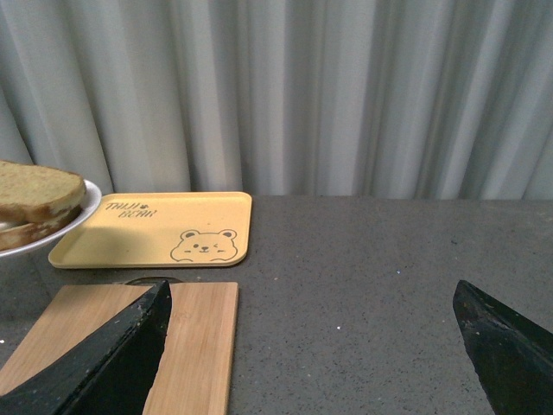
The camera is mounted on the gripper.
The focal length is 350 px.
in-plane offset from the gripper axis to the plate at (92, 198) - left 255 millimetres, down 144 millimetres
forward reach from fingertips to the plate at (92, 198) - 328 millimetres
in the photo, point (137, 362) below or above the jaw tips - below
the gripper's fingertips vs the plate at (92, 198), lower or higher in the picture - lower
